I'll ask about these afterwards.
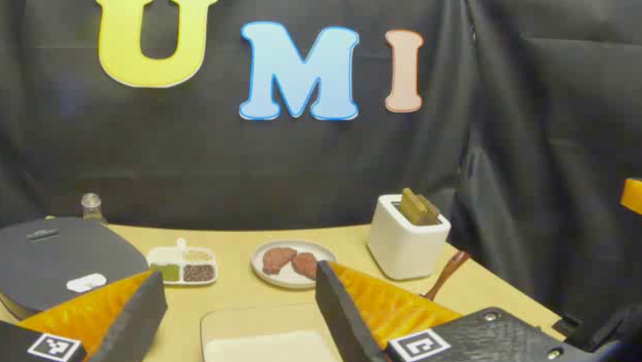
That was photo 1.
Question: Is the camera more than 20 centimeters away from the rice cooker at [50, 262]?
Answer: yes

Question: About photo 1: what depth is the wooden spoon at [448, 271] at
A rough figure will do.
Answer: About 62 centimeters from the camera.

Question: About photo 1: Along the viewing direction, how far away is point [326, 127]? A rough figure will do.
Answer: 111 centimeters from the camera.

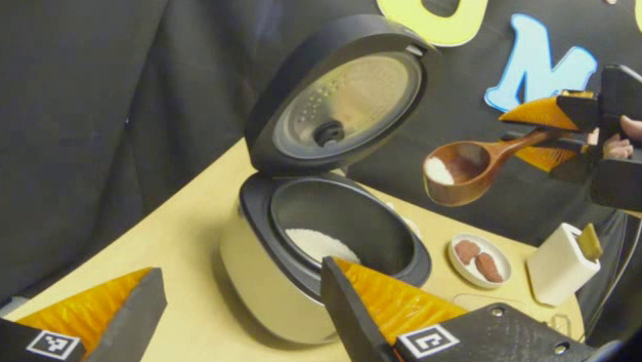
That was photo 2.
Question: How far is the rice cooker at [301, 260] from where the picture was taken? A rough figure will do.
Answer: It's about 38 centimeters away.

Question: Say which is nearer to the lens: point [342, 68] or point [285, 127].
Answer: It's point [342, 68].

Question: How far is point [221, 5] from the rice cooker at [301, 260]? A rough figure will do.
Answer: About 85 centimeters.

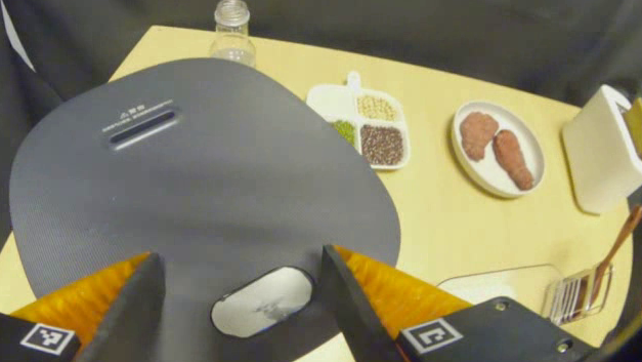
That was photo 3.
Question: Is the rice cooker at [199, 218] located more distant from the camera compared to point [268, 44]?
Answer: no

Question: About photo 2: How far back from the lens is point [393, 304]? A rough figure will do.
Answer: 12 centimeters or so.

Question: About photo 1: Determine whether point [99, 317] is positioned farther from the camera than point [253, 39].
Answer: no

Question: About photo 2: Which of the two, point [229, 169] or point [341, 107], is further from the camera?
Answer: Point [229, 169].

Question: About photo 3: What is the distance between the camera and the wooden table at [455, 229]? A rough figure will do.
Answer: It's about 50 centimeters away.

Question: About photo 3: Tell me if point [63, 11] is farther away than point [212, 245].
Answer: yes

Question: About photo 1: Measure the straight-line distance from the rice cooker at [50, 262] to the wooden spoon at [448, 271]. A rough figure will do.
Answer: Roughly 72 centimeters.

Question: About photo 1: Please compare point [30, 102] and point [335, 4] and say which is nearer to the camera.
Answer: Point [30, 102].

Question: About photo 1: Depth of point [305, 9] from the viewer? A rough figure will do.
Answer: Roughly 94 centimeters.

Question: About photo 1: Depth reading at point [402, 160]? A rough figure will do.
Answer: 129 centimeters or so.

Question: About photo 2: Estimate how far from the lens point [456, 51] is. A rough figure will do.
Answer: About 84 centimeters.

